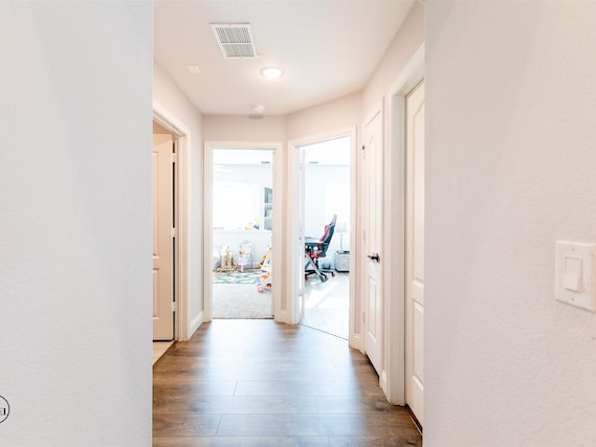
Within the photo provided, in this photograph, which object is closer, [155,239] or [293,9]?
[293,9]

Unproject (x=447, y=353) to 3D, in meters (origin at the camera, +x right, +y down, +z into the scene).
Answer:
(0.50, 0.43, 1.09)

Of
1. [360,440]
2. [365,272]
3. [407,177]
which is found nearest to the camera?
[360,440]

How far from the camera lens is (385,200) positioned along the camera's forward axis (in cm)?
231

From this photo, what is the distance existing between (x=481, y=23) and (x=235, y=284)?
18.0ft

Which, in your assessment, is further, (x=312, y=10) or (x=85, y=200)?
(x=312, y=10)

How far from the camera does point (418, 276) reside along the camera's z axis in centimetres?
197

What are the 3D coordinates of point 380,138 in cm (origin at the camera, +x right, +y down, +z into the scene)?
(61, -62, 240)

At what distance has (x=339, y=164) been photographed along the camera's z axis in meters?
7.78

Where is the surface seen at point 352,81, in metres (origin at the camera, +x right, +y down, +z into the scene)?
(0.47, -1.25, 2.85)

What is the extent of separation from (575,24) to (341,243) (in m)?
7.15

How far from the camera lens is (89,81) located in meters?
0.79

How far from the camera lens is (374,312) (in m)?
2.65

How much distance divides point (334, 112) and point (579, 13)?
9.22ft

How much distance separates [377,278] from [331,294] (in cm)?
278

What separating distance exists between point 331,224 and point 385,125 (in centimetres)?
419

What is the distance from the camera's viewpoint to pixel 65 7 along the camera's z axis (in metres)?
0.70

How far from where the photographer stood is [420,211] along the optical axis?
1.95 metres

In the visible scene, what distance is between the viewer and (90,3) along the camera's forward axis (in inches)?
30.9

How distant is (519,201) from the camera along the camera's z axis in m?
0.75

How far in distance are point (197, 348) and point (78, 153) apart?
2.72m

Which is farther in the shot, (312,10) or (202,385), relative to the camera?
(202,385)

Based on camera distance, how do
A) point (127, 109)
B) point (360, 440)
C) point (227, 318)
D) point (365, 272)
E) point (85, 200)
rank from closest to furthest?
point (85, 200) → point (127, 109) → point (360, 440) → point (365, 272) → point (227, 318)
